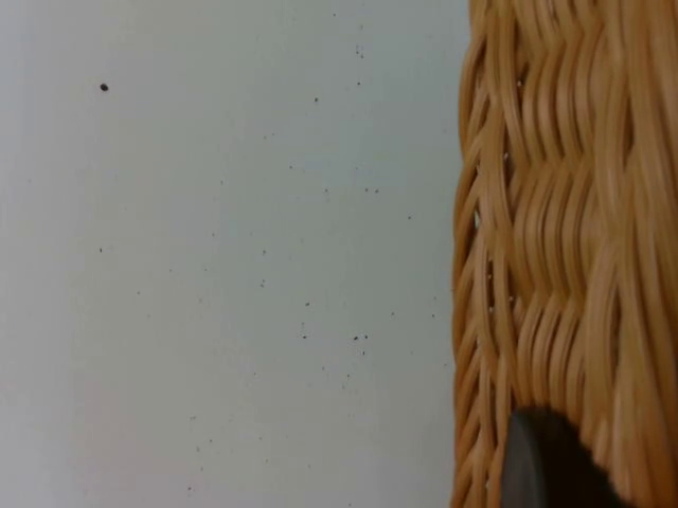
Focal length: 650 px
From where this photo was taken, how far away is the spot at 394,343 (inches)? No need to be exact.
10 in
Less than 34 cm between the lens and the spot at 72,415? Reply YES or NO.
YES
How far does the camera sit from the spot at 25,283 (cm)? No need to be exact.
20 cm
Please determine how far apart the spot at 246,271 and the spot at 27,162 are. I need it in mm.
77 mm
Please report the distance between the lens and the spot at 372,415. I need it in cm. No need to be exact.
25 cm
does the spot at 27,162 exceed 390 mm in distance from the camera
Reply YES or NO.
NO
